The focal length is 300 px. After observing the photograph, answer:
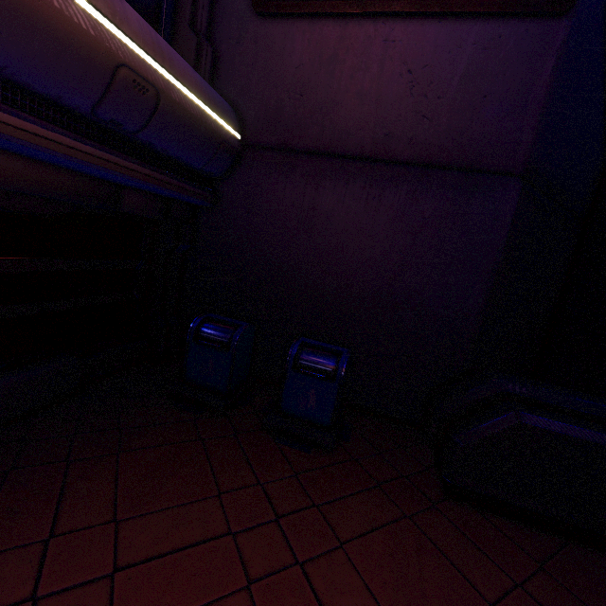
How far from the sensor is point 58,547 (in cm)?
230

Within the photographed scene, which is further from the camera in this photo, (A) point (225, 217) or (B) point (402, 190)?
(A) point (225, 217)

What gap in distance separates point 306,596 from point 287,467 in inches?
52.6

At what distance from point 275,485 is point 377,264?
3404 mm

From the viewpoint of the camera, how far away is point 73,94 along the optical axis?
2771 millimetres

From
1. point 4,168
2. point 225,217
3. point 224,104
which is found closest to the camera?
point 4,168

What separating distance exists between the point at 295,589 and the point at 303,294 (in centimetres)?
378

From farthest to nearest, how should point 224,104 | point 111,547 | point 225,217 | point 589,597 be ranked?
point 225,217 > point 224,104 > point 589,597 > point 111,547

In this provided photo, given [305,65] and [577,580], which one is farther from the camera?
[305,65]

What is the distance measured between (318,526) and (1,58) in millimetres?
4680

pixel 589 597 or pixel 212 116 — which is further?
pixel 212 116

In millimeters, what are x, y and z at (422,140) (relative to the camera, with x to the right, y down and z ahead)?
(1777, -2410, 4496)

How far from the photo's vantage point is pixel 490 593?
8.43 feet

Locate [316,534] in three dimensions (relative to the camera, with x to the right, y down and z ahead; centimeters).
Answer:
(13, 214, 280)

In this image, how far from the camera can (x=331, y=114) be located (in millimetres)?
4785

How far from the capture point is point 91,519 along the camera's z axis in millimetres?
2561

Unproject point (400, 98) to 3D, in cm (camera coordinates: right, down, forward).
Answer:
(144, -305, 450)

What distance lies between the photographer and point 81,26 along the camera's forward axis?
2.50m

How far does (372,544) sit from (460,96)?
562cm

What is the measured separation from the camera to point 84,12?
99.0 inches

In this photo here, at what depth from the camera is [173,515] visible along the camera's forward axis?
2729 mm

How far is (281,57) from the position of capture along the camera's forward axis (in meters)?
4.88

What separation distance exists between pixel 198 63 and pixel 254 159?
1627mm
